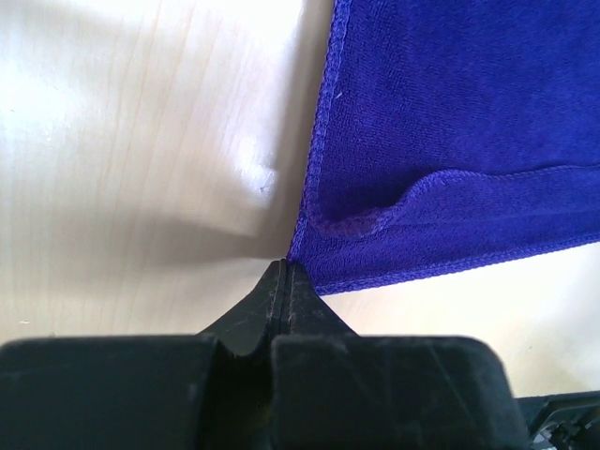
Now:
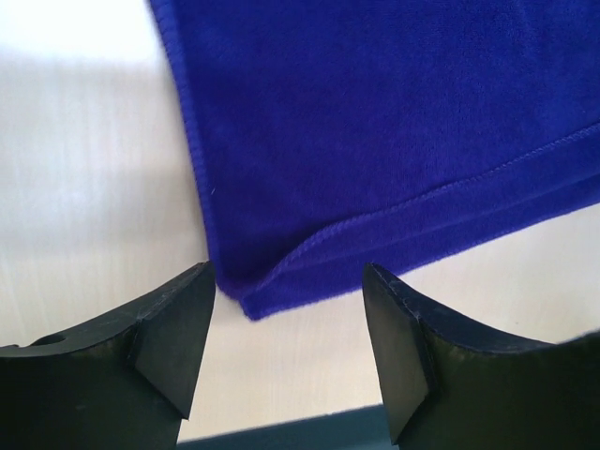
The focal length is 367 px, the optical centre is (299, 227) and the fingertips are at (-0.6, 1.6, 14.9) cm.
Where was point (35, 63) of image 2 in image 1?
out of view
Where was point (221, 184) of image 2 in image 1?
[348, 90]
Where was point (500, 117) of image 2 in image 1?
out of view
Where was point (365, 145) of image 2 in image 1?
[508, 93]
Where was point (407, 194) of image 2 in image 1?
[521, 166]
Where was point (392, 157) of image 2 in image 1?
[524, 118]
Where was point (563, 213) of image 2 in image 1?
out of view
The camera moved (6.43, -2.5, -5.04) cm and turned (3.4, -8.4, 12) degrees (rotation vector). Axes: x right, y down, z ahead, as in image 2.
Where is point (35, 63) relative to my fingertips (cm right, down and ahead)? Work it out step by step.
In image 1: out of view, so can't triangulate
Depth ≈ 15.1 cm
Right of the camera = (x - centre x) * depth / focal length = (35 - 299) * 15.1 / 367 = -10.9 cm
Down from the camera = (y - centre y) * depth / focal length = (63 - 227) * 15.1 / 367 = -6.7 cm
From the fingertips = (right, down, depth) - fingertips = (-10.9, -6.7, 15.1) - (-0.6, 1.6, 14.9) = (-10.3, -8.3, 0.2) cm
Is that point where the fingertips would close? no
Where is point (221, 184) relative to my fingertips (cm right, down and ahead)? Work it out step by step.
In image 1: (348, 90)
Lens distortion: small
Corrected for the turn = (348, 90) rotated by (-3.4, 8.4, -12) degrees = (374, 98)
Parallax in x = 374 - 221 = 153 px
Pixels from centre = 374 - 299 = 75 px
Depth = (focal length * move right - pixels from centre * move ahead) / parallax = (367 * 6.43 - 75 * (-5.04)) / 153 = (2359.81 - (-378)) / 153 = 2737.81 / 153 = 17.9 cm
Right of the camera = (x - centre x) * depth / focal length = (221 - 299) * 17.9 / 367 = -3.8 cm
Down from the camera = (y - centre y) * depth / focal length = (184 - 227) * 17.9 / 367 = -2.1 cm
From the fingertips = (right, down, depth) - fingertips = (-3.8, -2.1, 17.9) - (-0.6, 1.6, 14.9) = (-3.2, -3.7, 3.0) cm
Is that point where the fingertips would close? no
